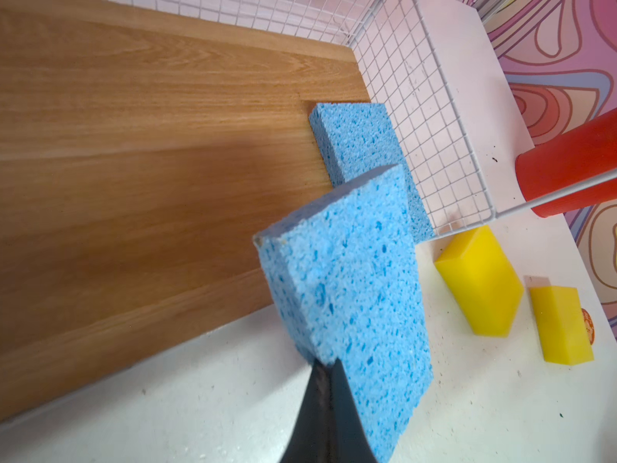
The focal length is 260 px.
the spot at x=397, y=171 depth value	108 mm
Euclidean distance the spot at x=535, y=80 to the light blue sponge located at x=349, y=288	651 mm
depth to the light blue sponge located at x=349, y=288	93 mm
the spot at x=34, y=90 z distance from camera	135 mm
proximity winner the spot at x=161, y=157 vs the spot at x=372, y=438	The spot at x=372, y=438
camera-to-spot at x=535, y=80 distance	476 mm
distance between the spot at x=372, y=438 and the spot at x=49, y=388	134 mm
